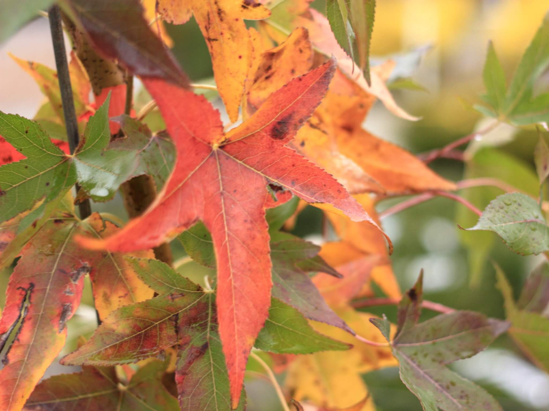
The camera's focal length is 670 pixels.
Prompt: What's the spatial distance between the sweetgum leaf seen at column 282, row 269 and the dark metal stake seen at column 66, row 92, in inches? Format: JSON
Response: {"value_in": 6.4}

